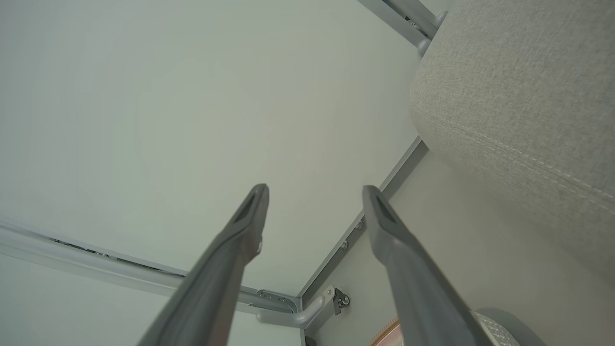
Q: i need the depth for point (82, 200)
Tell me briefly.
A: Approximately 63.7 cm.
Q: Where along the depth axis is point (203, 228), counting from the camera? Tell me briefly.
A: Its depth is about 74.1 cm.
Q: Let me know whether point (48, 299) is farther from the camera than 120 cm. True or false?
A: False.
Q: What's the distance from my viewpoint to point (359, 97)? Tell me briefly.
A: The camera is 61.7 cm from point (359, 97).
